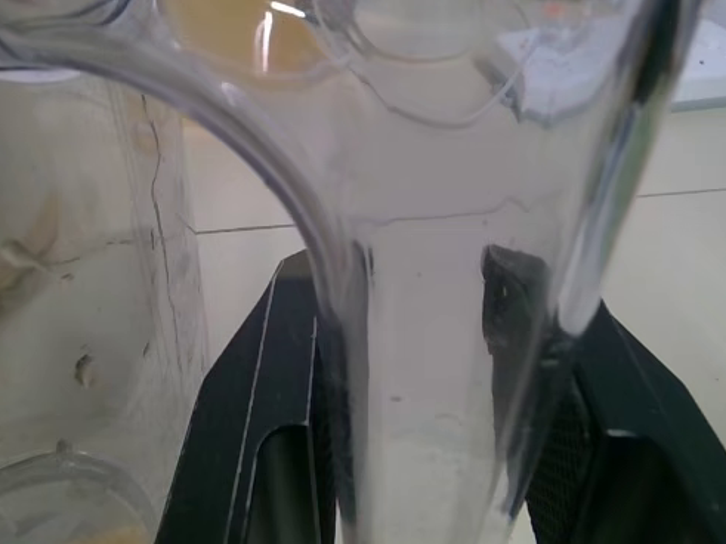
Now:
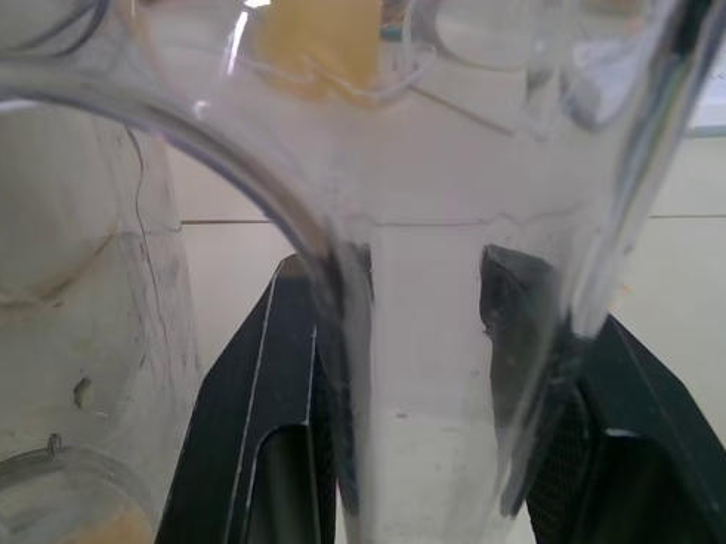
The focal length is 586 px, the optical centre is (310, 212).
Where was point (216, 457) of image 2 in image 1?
on the gripper
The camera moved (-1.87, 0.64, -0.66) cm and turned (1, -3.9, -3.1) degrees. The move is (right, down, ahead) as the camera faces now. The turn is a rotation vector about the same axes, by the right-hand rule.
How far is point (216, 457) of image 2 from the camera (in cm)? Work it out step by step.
Match in image 1: it moves with the camera, so can't triangulate
Estimated depth ≈ 5.8 cm
